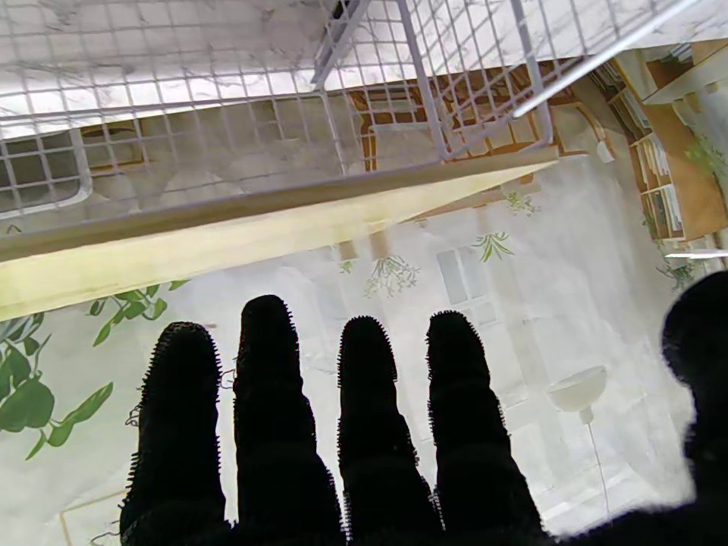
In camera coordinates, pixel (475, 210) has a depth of 766 millimetres.
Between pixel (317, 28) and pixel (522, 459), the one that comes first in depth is pixel (317, 28).
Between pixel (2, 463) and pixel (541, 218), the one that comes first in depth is pixel (2, 463).
